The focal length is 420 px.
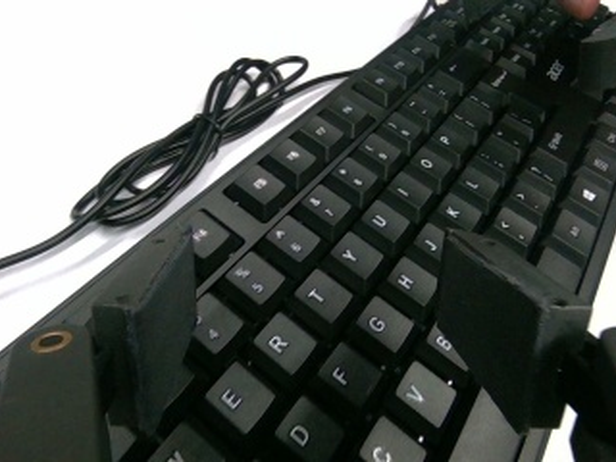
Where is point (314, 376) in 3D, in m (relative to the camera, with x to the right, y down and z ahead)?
(0.002, 0.039, 0.114)

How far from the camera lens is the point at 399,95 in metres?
0.19

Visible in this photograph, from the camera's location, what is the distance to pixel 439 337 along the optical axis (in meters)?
0.13

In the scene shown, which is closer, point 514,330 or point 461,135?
point 514,330

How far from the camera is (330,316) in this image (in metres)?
0.12

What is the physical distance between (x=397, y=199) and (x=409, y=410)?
7.3 centimetres

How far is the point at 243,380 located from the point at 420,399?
0.159ft

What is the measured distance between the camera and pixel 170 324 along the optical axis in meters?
0.08

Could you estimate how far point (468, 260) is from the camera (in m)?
0.09

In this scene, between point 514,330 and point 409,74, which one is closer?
point 514,330

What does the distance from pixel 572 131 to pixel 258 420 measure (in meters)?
0.19

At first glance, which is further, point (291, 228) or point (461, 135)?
point (461, 135)

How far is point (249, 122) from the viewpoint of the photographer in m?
0.19

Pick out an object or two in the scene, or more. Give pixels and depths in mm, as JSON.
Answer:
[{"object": "letter keys", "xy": [412, 183], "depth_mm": 161}]

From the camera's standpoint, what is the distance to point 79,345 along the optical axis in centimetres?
6.1

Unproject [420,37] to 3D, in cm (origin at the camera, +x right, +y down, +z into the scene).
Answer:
(5.8, -10.1, 22.1)

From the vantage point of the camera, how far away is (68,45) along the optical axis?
0.21 m

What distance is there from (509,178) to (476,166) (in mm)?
18
